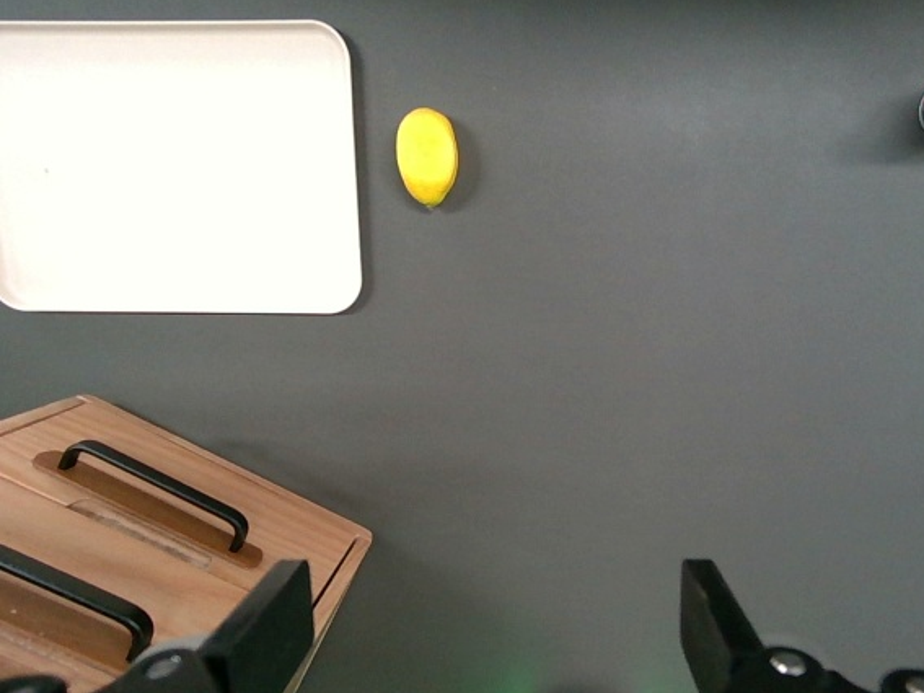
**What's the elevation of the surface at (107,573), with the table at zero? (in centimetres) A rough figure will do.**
21 cm.

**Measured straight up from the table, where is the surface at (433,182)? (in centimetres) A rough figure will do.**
4 cm.

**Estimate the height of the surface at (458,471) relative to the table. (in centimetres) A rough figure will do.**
0 cm.

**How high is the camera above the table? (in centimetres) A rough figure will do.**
62 cm.

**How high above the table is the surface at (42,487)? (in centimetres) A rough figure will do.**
15 cm.

